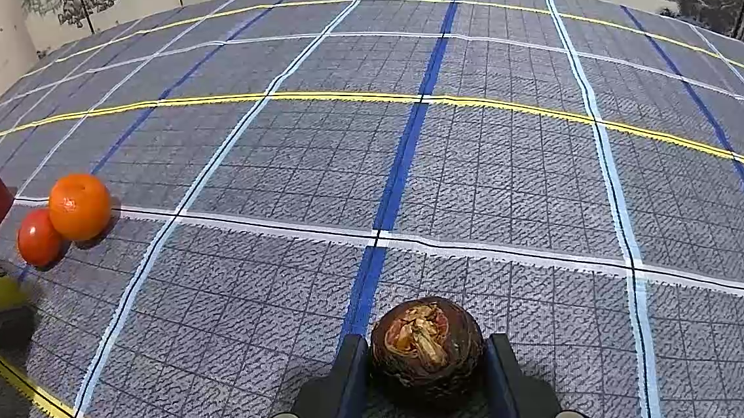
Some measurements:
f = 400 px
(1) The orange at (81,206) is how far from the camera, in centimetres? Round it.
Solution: 15
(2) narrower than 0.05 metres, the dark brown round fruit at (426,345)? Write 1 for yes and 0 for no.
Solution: 1
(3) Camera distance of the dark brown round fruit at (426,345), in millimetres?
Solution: 105
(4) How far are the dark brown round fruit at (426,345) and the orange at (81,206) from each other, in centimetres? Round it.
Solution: 18
